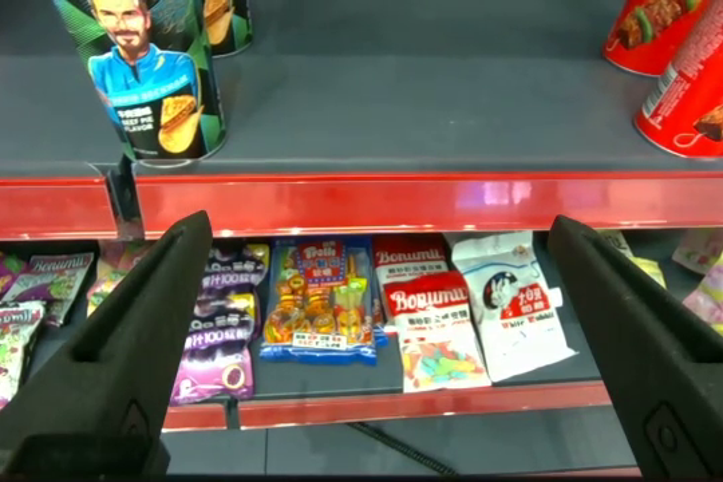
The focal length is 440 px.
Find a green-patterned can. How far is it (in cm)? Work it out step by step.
Location: (143, 52)
Endpoints: (95, 86), (211, 64)
Span in the image = sqrt((211 - 95)**2 + (86 - 64)**2) = 118 px
Real span ~ 6.2 cm
Distance from the camera = focal length * real span / span in the image = 440 * 6.2 / 118 = 23.1 cm
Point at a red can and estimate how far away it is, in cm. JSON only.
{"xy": [715, 95], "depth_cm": 26.9}
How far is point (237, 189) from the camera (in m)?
0.27
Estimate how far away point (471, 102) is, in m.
0.33
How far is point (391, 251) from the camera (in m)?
0.74
